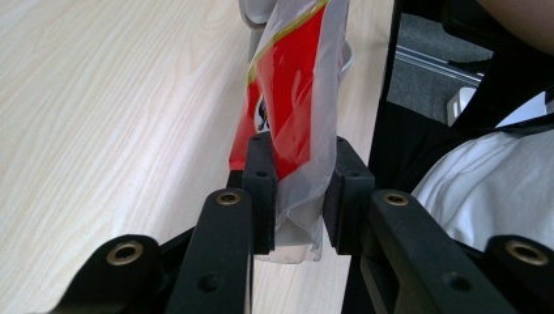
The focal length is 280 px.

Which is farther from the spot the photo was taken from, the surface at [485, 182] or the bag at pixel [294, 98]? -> the surface at [485, 182]
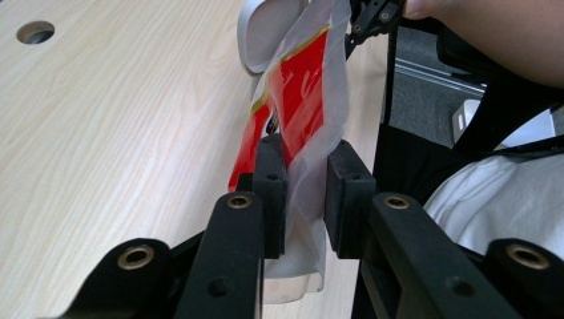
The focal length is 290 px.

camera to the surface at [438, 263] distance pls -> about 56 mm
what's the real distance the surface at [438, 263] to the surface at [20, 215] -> about 396 mm
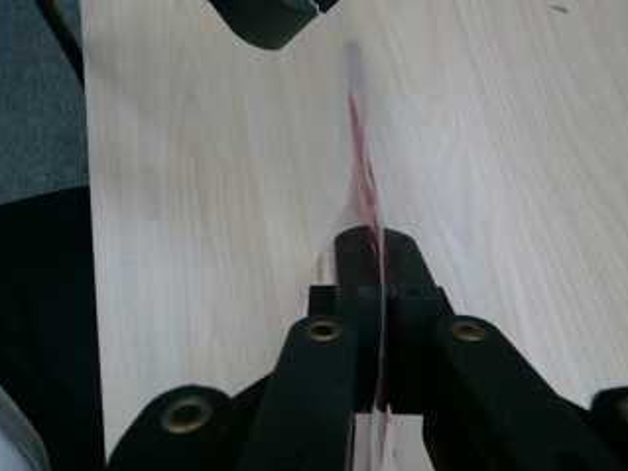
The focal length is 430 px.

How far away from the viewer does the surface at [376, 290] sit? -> about 82 mm
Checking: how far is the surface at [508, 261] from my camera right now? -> about 282 mm
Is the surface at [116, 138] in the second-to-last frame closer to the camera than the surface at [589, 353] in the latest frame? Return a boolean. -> false
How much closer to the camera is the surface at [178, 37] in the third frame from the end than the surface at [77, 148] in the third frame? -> 570 mm
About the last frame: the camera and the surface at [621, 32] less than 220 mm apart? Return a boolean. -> false
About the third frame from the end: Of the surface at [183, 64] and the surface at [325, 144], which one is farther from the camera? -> the surface at [183, 64]
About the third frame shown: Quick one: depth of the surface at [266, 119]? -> about 302 mm
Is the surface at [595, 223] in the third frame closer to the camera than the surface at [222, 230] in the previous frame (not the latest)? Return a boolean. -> false
